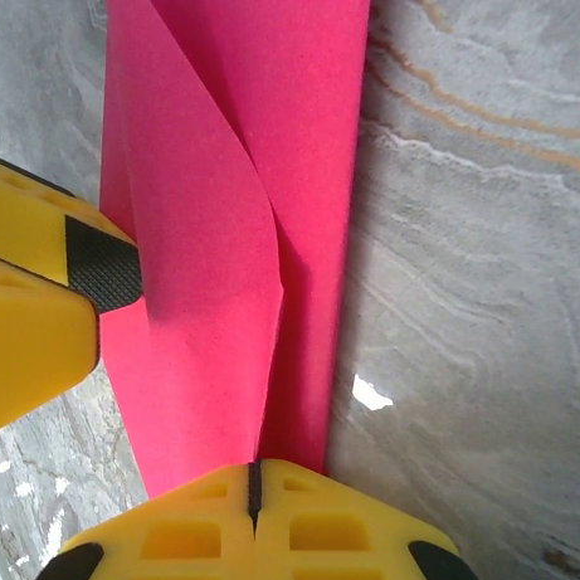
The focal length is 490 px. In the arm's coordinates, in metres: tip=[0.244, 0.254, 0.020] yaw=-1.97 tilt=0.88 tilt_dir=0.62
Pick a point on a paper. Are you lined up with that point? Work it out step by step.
Paper: pixel (232, 97)
Going straight down, the gripper lands at: (286, 475)
Gap right in the image ≈ -0.007 m
Gap up in the image ≈ 0.076 m
Image right, in the arm's axes = (cos(yaw), sin(yaw)) = (cos(-1.97), sin(-1.97)) = (-0.389, -0.921)
Image up, in the arm's axes = (-sin(yaw), cos(yaw)) = (0.921, -0.389)
Move = gap right * image right + gap up * image up = -0.007 * (-0.389, -0.921) + 0.076 * (0.921, -0.389) = (0.073, -0.023) m
New position = tip + move = (0.244, 0.254) + (0.073, -0.023) = (0.317, 0.231) m
Distance to move = sqrt(0.073^2 + (-0.023)^2) = 0.077 m
Lined up (within 0.02 m)? 0.077 >= 0.02, so no
